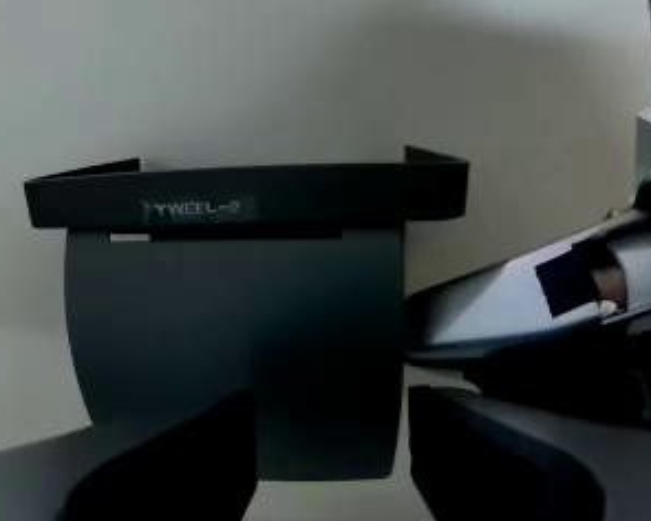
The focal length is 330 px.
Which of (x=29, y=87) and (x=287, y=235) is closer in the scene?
(x=287, y=235)

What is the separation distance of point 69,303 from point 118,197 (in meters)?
0.047

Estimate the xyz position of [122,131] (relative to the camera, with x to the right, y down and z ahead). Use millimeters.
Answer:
(-138, -86, 195)

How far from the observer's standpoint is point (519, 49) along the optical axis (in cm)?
17.8

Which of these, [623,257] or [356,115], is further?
[356,115]

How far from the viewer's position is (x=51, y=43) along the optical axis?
0.570 ft

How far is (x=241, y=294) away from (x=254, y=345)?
0.061 feet

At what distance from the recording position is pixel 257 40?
7.03 inches

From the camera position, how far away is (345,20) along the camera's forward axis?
17.5cm

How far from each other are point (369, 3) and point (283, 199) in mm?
161

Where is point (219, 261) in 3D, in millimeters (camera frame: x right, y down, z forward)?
(-36, 1, 109)

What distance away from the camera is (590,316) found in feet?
0.250

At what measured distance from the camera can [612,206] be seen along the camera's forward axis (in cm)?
21.0

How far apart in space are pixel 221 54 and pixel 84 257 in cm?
14.9

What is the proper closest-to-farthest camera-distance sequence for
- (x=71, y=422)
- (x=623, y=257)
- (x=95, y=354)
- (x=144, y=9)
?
(x=623, y=257) < (x=95, y=354) < (x=144, y=9) < (x=71, y=422)

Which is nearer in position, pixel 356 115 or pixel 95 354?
pixel 95 354

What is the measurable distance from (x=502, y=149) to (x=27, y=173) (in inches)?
13.83

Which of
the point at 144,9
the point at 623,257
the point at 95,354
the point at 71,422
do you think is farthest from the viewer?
the point at 71,422

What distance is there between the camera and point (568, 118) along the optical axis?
191 millimetres

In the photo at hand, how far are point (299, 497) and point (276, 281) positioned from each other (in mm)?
280

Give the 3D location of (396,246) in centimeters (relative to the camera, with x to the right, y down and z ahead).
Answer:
(2.3, -0.5, 10.8)

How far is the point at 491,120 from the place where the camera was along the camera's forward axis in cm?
19.3

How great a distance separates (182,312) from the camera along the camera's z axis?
10.7cm
